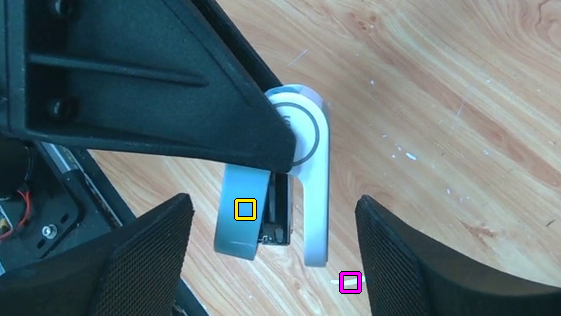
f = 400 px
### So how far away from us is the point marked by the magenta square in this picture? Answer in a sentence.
The point marked by the magenta square is at a depth of 306 mm.

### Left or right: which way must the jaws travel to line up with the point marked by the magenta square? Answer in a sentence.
Relative to my fingers, the point marked by the magenta square is on my right.

